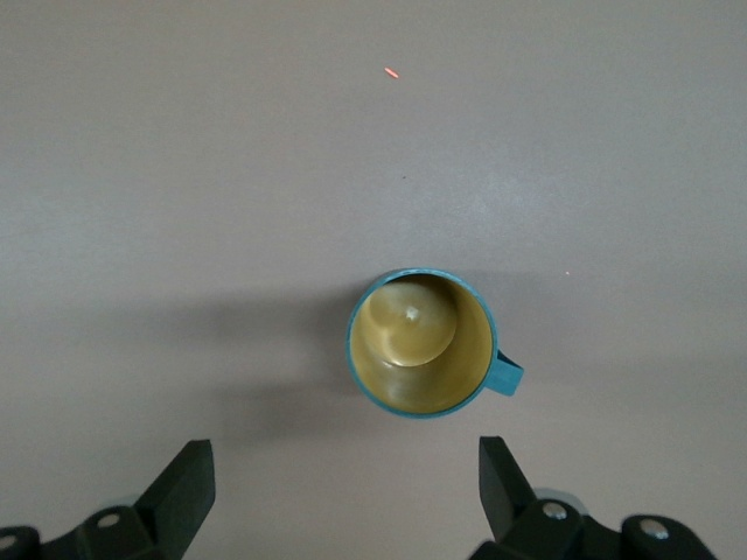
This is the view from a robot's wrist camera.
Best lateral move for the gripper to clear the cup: left.
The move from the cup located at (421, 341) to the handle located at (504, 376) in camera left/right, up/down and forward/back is 1.5 inches right, 0.4 inches down and 3.1 inches back.
